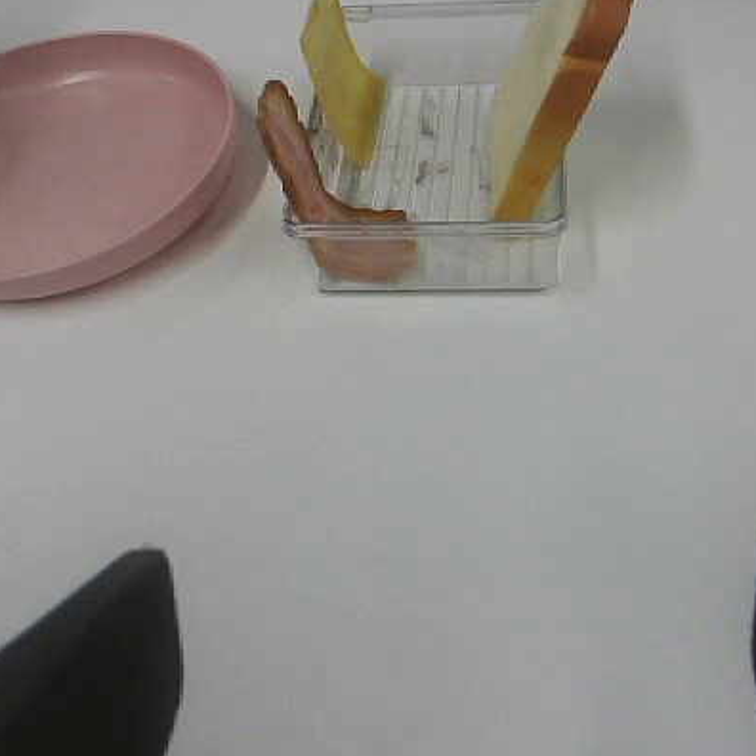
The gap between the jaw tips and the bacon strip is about thirty-five centimetres.
